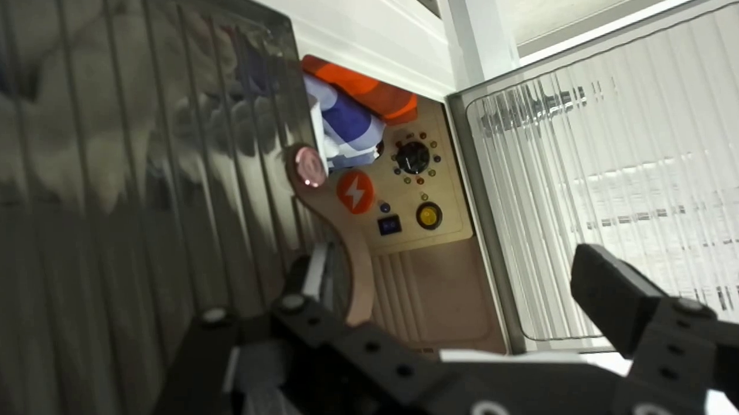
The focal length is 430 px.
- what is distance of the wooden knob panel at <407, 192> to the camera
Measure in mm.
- About 376 mm from the camera.
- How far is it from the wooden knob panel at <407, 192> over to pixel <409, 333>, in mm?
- Estimated: 137 mm.
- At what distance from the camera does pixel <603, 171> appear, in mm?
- That's 308 mm.
